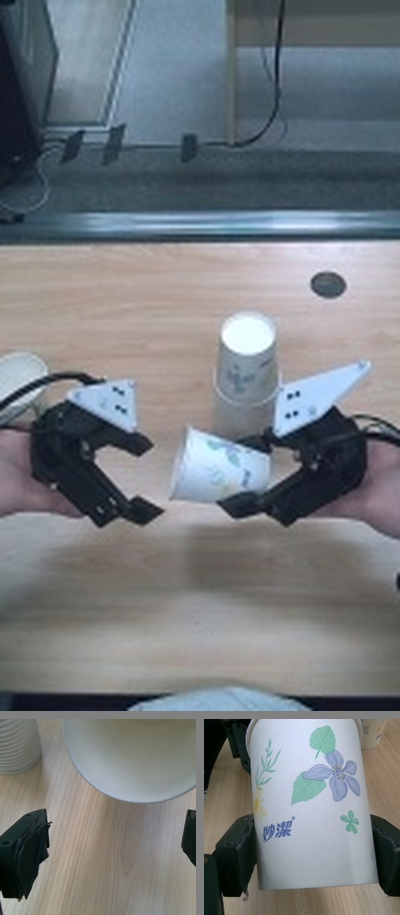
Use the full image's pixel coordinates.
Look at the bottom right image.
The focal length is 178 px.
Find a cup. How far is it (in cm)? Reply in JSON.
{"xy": [313, 792], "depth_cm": 7.3}
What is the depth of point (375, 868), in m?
0.08
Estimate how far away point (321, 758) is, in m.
0.08
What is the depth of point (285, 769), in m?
0.08
